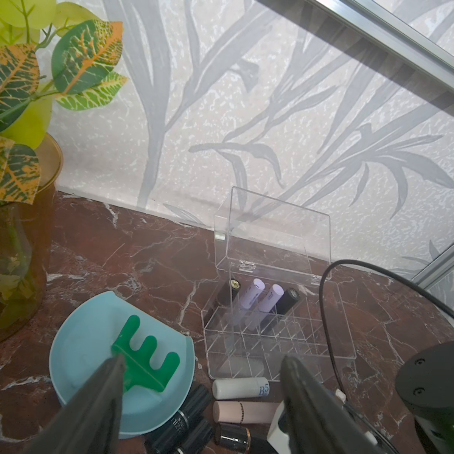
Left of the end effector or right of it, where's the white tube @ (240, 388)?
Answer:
That's right.
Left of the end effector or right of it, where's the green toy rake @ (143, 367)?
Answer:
That's left.
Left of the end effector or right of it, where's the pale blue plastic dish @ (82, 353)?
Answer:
That's left.
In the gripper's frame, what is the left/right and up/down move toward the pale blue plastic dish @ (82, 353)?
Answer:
The gripper should go 12.5 cm to the left and 14.7 cm down.
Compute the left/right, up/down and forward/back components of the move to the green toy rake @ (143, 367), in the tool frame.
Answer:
The hand-frame displacement from the fingertips to the green toy rake @ (143, 367) is 6.1 cm to the left, 16.0 cm down and 11.6 cm forward.
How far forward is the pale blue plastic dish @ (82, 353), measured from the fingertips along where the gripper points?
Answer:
It's 12.1 cm.
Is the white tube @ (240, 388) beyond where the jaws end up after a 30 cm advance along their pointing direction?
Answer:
No.
